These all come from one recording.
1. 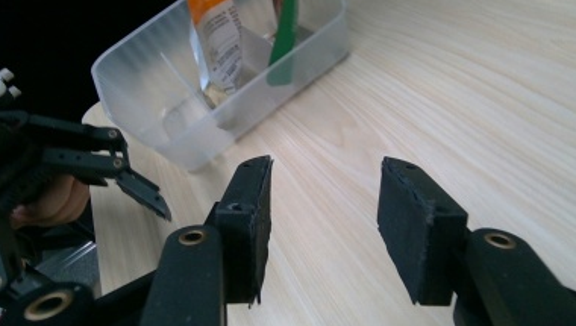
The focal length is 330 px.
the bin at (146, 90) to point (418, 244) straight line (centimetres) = 37.2
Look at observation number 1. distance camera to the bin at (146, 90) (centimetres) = 37.7
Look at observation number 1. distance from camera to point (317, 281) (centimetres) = 22.0
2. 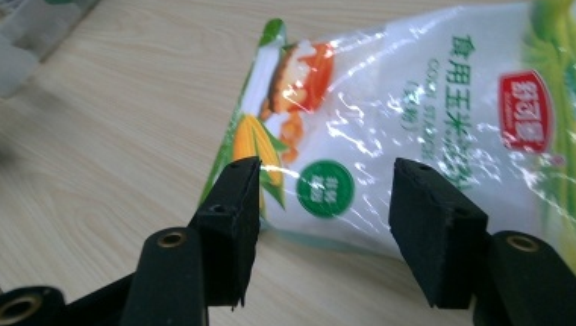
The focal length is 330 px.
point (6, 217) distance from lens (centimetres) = 27.6
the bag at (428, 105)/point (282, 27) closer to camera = bag at (428, 105)
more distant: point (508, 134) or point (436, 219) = point (508, 134)
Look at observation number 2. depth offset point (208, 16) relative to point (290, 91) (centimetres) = 15.0
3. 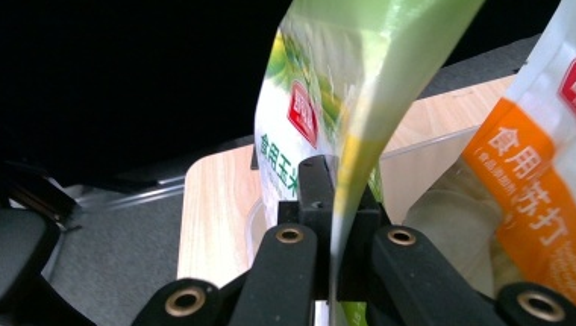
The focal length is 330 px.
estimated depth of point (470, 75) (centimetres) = 103.2
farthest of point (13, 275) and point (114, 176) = point (114, 176)
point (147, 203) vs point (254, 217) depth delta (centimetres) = 101.4
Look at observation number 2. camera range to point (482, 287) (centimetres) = 6.6
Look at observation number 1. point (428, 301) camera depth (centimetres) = 7.6
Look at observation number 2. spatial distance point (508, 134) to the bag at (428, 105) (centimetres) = 3.3
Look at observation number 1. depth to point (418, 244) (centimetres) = 7.5
